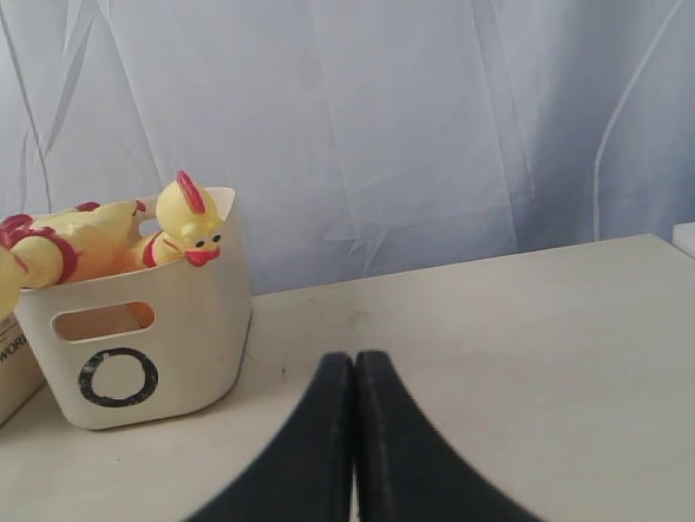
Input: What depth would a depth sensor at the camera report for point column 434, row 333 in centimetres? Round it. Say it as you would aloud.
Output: Fifty-eight centimetres.
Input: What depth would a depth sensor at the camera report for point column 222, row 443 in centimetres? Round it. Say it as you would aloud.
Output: Forty-eight centimetres.
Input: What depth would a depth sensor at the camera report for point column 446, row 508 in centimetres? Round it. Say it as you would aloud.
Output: Seven centimetres.
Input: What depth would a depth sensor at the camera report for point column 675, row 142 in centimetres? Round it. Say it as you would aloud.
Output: Seventy-seven centimetres.
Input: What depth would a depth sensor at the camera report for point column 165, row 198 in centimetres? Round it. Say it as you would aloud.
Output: Thirty-eight centimetres.
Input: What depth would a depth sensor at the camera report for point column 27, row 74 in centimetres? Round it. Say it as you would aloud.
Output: Seventy-five centimetres.
